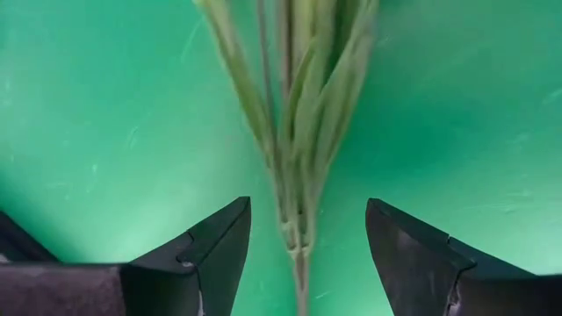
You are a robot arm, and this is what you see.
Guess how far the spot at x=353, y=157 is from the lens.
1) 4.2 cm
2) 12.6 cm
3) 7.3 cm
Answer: 2) 12.6 cm
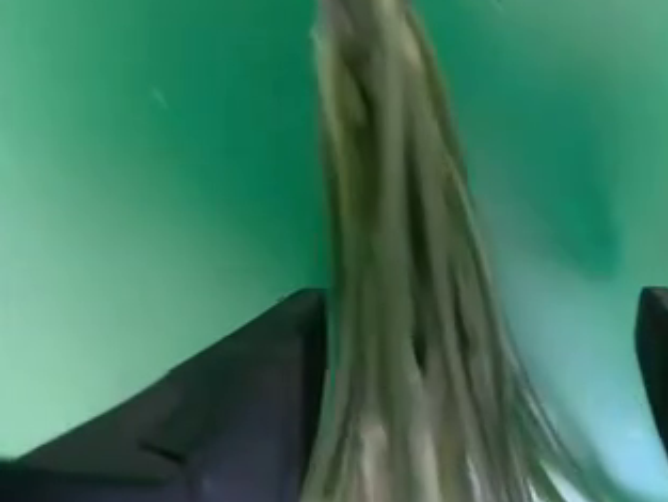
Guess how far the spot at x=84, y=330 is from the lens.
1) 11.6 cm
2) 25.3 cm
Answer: 1) 11.6 cm
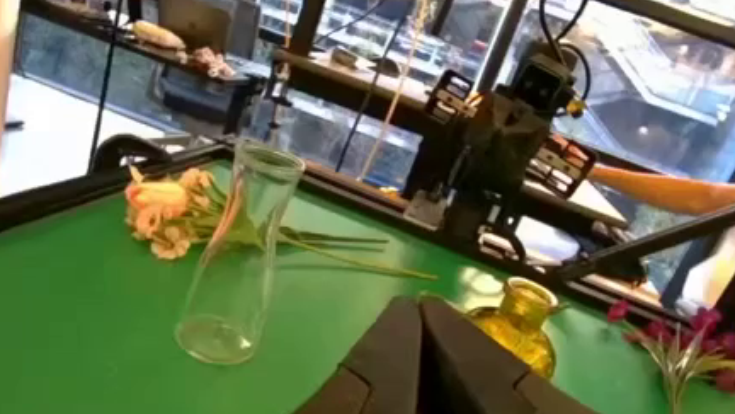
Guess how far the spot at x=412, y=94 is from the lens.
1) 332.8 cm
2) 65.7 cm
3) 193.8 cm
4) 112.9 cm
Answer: 4) 112.9 cm
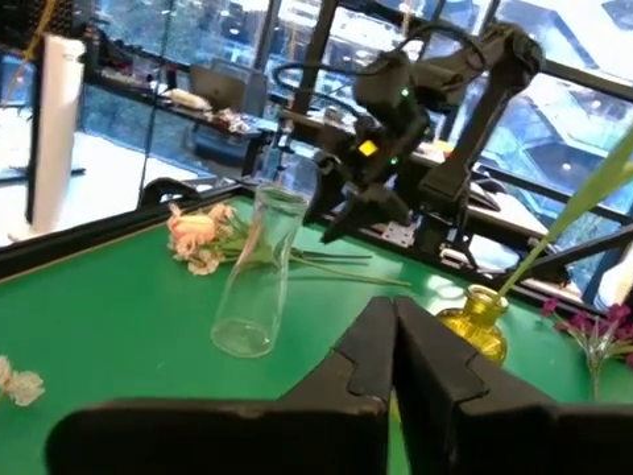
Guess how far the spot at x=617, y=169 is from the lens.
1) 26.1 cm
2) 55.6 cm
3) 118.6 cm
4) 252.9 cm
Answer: 1) 26.1 cm
